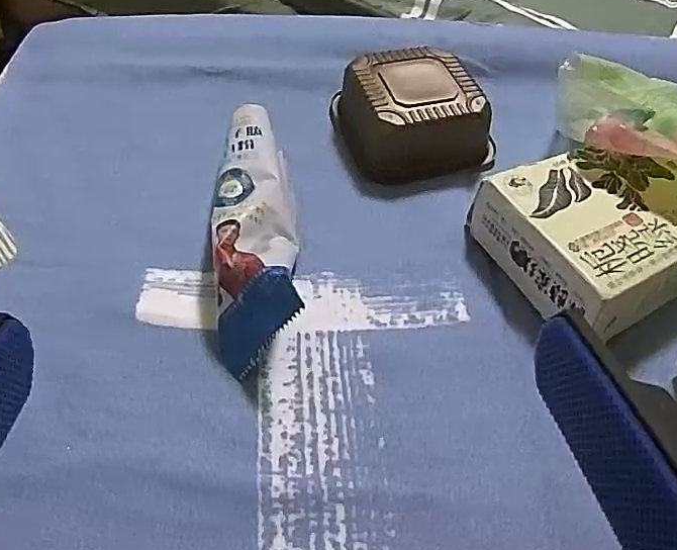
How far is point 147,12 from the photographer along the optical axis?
3.637 ft

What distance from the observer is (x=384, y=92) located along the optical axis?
0.273m

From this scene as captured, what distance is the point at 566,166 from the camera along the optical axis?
242 millimetres

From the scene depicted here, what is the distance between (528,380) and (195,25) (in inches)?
10.54

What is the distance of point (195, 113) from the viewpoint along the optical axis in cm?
29.4

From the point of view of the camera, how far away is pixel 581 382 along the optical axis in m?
0.099

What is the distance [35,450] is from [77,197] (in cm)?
12.1

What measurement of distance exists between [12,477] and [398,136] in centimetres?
20.1

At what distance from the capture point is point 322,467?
7.23 inches

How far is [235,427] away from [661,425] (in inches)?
5.40

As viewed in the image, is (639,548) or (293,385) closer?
(639,548)

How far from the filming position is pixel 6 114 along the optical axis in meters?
0.277

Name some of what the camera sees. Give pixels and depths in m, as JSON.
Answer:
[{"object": "blue table", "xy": [101, 497], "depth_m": 0.168}]

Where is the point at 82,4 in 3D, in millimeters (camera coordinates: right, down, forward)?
(-586, -606, 1241)

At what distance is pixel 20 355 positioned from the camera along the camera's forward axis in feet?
0.339

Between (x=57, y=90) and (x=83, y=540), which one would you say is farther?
(x=57, y=90)

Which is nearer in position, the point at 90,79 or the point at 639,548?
the point at 639,548

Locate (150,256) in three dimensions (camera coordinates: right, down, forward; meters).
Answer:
(-0.073, -0.006, 0.237)
